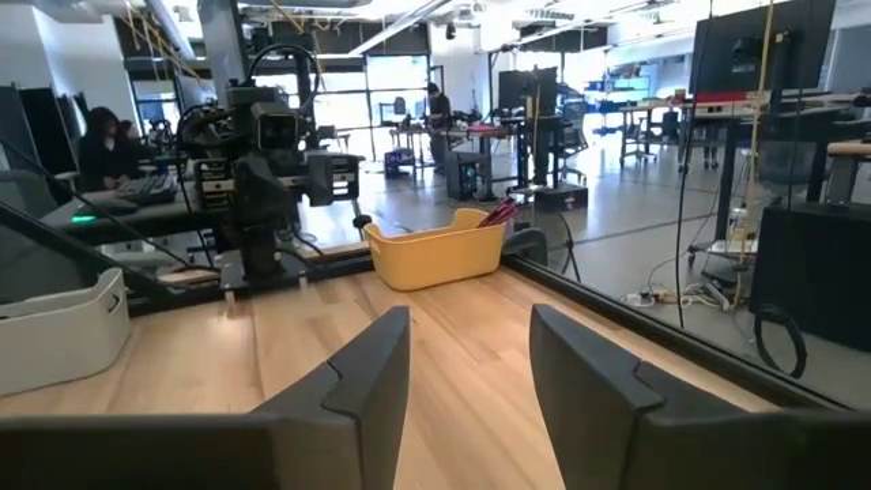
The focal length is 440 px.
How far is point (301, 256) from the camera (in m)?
0.753
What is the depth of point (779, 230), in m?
1.976
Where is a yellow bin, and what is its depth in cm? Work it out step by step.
Pixel: (440, 256)
Edge pixels: (374, 259), (503, 238)
Size in the image = √((503 − 374)² + (259 − 238)²) = 131 px
Physical size ≈ 19.5 cm
Distance = focal length × physical size / size in the image = 440 × 19.5 / 131 = 65.5 cm
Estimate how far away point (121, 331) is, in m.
0.517
